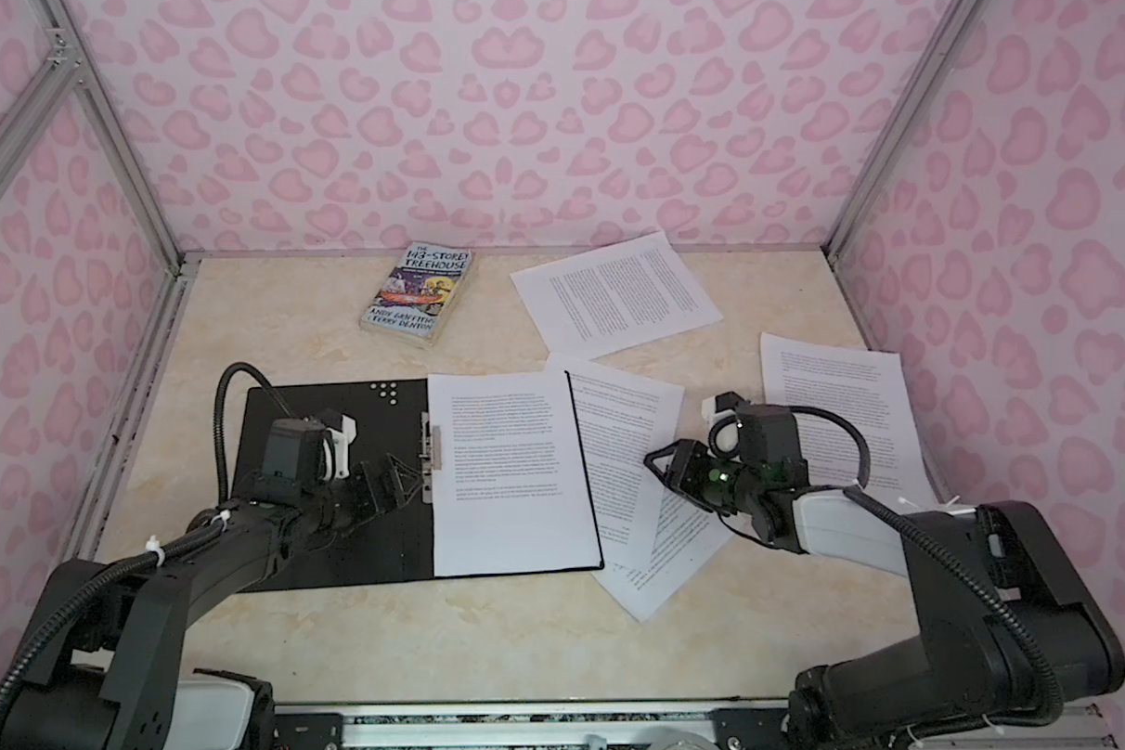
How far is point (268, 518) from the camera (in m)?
0.651
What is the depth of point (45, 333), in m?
0.933
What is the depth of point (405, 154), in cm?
111.7
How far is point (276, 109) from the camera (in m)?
1.058
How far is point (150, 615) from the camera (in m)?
0.448
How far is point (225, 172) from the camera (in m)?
1.140
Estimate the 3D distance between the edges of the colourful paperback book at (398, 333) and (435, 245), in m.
0.186
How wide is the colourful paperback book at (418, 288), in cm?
14.0
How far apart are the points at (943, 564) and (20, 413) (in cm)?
97.0
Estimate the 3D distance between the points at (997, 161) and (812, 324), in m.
0.340
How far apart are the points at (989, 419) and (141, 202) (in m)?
1.307
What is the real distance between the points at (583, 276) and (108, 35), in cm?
80.5
